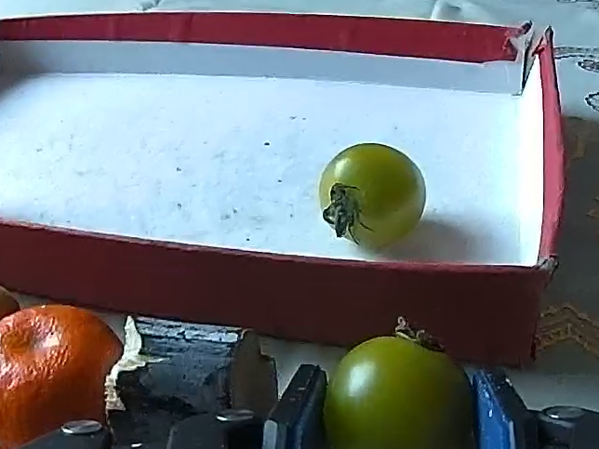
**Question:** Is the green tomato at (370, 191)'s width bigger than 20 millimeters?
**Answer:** yes

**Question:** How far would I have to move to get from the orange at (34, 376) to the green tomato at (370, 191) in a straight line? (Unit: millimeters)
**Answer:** 117 millimeters

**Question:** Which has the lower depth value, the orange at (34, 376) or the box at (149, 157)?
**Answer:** the orange

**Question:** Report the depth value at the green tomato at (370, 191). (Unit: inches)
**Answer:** 8.6 inches

